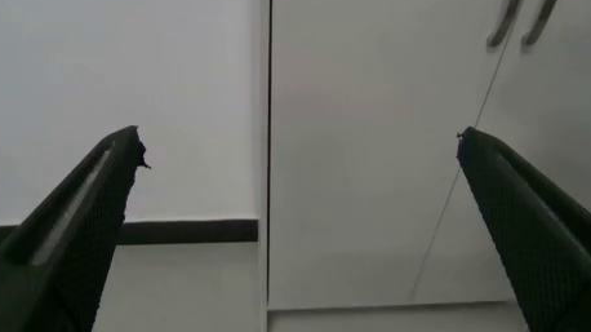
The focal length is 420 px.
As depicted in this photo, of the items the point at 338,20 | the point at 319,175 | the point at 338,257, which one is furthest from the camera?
the point at 338,257

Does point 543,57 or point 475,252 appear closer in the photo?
point 543,57

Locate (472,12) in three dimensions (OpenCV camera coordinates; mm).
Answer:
(149, -130, 362)

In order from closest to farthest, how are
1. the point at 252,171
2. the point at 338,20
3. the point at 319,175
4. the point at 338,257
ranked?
the point at 338,20
the point at 319,175
the point at 338,257
the point at 252,171

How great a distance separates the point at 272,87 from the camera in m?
0.375

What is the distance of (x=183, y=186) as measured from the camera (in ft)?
2.403

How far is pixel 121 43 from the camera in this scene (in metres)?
0.570

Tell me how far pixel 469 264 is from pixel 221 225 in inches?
16.77

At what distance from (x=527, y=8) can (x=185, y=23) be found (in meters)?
0.405

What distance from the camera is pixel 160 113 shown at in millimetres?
638

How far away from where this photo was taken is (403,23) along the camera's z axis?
1.175 ft

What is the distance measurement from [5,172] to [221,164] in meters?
0.360

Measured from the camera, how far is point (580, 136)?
462 millimetres

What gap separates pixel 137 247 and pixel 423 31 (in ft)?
2.149

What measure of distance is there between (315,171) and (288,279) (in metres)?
0.195

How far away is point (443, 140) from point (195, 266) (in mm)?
520

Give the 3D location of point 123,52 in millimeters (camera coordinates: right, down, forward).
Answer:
(-245, -161, 577)

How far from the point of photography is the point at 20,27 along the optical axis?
0.539 meters

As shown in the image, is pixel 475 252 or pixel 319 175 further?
pixel 475 252

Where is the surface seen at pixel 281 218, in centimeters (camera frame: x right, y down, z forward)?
(-1.7, 6.1, 49.0)

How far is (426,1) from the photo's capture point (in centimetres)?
35.0

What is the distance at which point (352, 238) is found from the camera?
53.2cm
